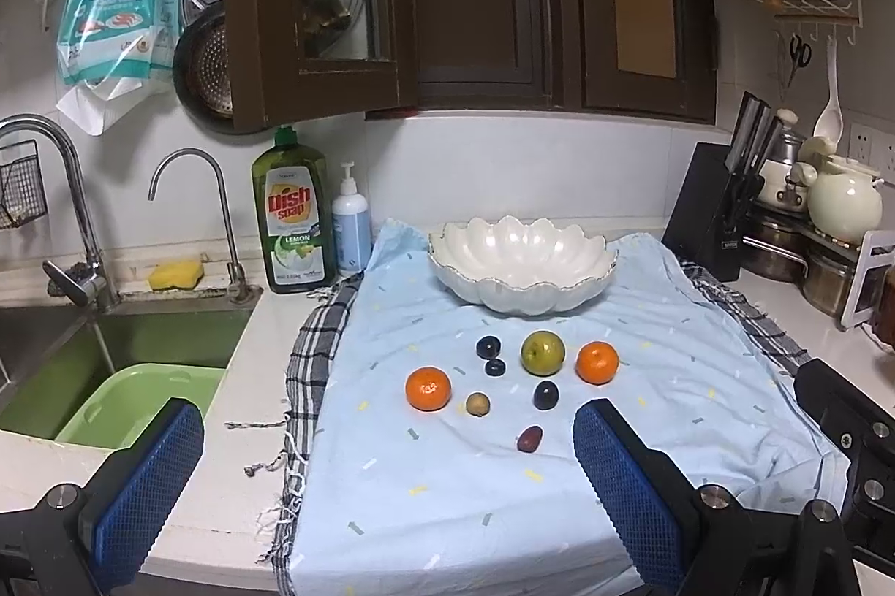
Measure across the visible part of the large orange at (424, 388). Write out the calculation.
True size ≈ 4.3 cm
Endpoints: (405, 388), (450, 388)
Size in pixels = 450 - 405 = 45 px
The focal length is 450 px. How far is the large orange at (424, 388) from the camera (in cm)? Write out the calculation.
Depth = focal length × true size / size in pixels = 450 × 4.3 / 45 = 43.0 cm
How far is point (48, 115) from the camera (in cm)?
65.3
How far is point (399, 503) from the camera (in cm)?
31.7
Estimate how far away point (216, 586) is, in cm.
26.8
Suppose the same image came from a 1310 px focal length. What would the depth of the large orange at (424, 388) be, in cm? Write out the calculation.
Depth = focal length × true size / size in pixels = 1310 × 4.3 / 45 = 125.2 cm
